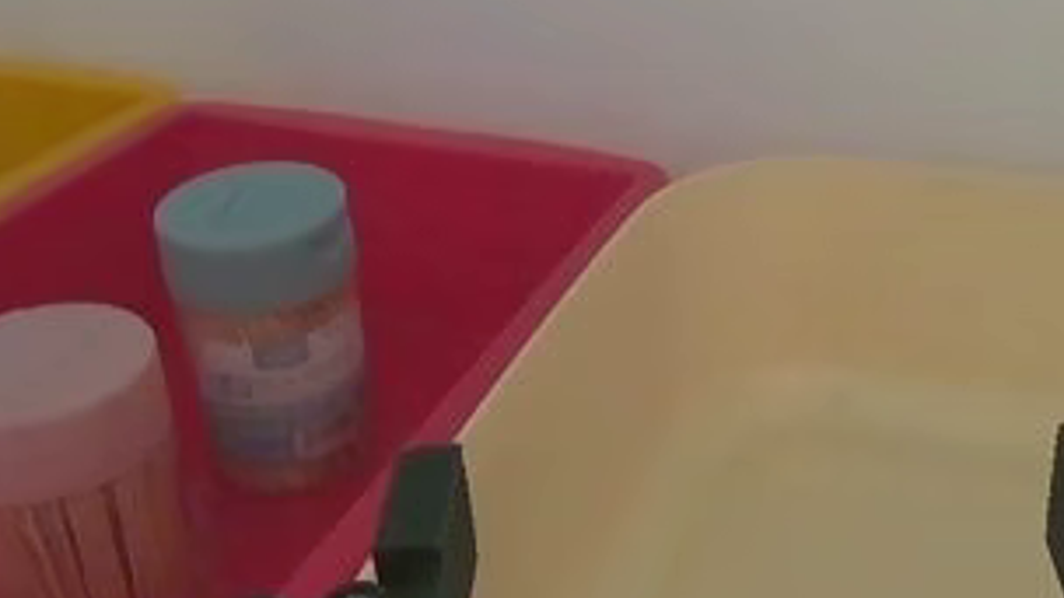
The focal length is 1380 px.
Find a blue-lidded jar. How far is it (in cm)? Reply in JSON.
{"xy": [253, 236], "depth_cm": 34.6}
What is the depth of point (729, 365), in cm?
41.8
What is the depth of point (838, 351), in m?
0.420
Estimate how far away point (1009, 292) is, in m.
0.399
